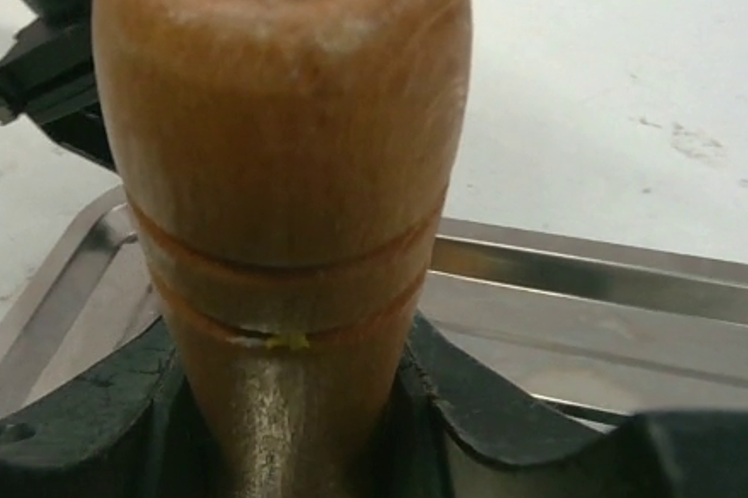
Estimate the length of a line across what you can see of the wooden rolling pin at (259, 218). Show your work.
Real size: about 3.0 cm
Endpoints: (135, 218), (438, 218)
Size in the image = 438 - 135 = 303 px
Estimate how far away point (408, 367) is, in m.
0.100
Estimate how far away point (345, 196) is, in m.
0.064
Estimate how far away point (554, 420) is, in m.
0.079
